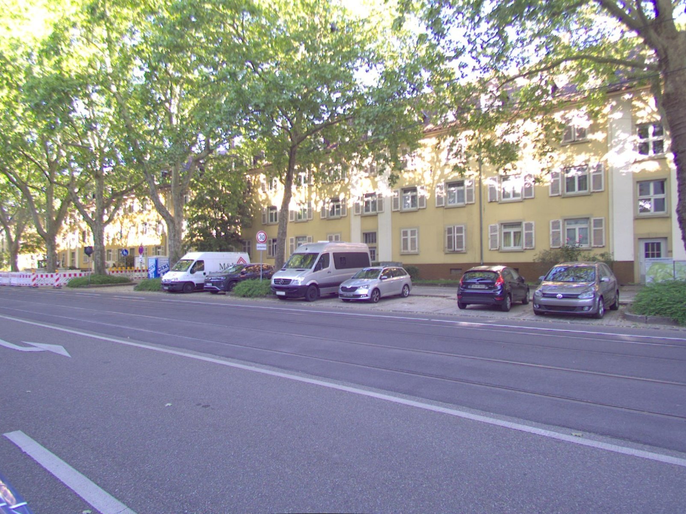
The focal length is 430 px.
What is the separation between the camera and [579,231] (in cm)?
2457

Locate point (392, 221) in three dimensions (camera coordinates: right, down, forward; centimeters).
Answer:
(356, -253, 3133)

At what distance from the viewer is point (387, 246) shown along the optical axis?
103 ft

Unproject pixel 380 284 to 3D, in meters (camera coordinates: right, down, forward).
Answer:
(1.53, 1.09, 17.90)

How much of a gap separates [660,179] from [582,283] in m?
14.2

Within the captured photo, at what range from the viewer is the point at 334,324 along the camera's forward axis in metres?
10.5

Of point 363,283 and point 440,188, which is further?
point 440,188

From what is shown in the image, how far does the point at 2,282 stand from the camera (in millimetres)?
37175

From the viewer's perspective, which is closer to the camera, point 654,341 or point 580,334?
point 654,341

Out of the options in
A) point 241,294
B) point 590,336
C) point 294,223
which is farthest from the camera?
point 294,223

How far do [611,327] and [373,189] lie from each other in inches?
900

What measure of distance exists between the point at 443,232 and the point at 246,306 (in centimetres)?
1671

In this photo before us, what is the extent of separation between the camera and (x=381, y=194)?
31.6 m

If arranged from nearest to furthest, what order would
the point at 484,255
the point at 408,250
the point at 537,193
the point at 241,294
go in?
the point at 241,294 < the point at 537,193 < the point at 484,255 < the point at 408,250

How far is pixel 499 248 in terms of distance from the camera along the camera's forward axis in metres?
26.8

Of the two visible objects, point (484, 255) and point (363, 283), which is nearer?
point (363, 283)

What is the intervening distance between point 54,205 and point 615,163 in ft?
166

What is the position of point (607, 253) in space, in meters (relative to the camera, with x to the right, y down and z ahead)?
(14.02, -0.19, 23.42)

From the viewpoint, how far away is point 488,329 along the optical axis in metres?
9.51

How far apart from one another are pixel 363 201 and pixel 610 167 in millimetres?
15767

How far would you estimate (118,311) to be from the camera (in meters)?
14.0

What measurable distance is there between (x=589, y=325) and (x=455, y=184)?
62.5ft

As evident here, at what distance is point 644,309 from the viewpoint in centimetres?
1196
